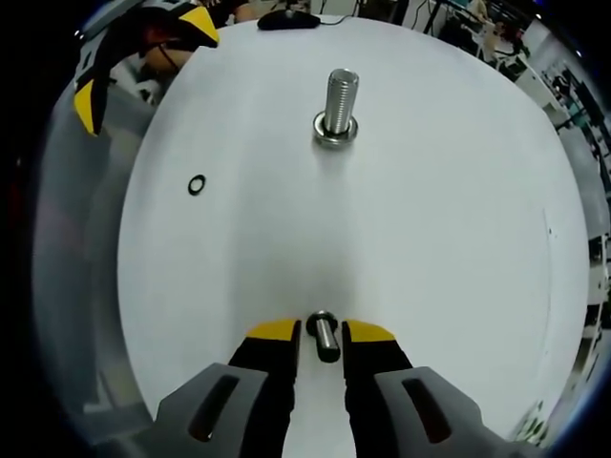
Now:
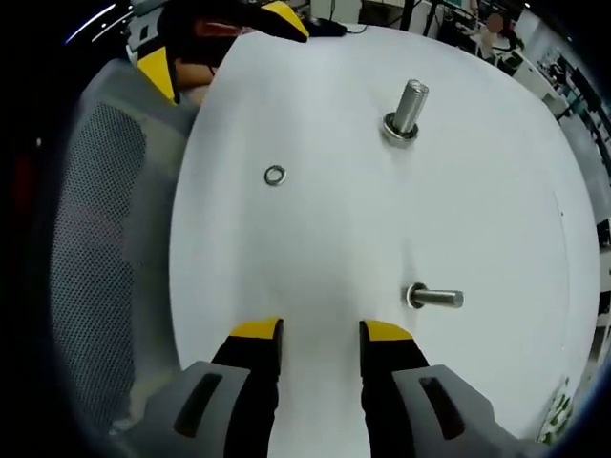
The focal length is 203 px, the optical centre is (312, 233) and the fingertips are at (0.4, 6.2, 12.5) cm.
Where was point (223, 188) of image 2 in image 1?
[157, 196]
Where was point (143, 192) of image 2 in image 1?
[101, 195]
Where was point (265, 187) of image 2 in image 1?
[189, 196]
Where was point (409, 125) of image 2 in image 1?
[343, 124]
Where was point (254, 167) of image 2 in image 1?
[181, 177]
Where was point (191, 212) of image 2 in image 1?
[133, 220]
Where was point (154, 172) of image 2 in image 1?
[111, 175]
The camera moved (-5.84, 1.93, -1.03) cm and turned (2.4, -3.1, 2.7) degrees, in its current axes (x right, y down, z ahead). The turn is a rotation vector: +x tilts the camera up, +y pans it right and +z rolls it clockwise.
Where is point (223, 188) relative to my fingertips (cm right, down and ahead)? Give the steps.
In image 1: (157, 196)
Lens distortion: too large to triangulate
Depth ≈ 16.6 cm
Right of the camera ≈ -7.9 cm
Down from the camera ≈ -4.0 cm
From the fingertips = (right, down, depth) − fingertips = (-7.9, -4.0, 16.6) − (0.4, 6.2, 12.5) = (-8.3, -10.2, 4.1) cm
Is that point where the fingertips would close? no
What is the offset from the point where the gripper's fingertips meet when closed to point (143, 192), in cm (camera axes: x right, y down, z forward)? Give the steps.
In image 1: (101, 195)
Lens distortion: noticeable, but triangulation still works here
Corrected for the turn = (101, 195) rotated by (-2.4, 3.1, -2.7) degrees = (123, 215)
Parallax in y = 215 − 192 = 23 px
Pixels from centre = 215 − 233 = -18 px
Depth = (focal length × move down − pixels from centre × move ahead) ÷ parallax = (203 × 1.93 − (-18) × (-1.03)) ÷ 23 = (391.79 − 18.54) ÷ 23 = 373.25 ÷ 23 = 16.2 cm
Right of the camera ≈ -18.5 cm
Down from the camera ≈ -4.6 cm
From the fingertips = (right, down, depth) − fingertips = (-18.5, -4.6, 16.2) − (0.4, 6.2, 12.5) = (-18.9, -10.8, 3.7) cm
Is that point where the fingertips would close? no
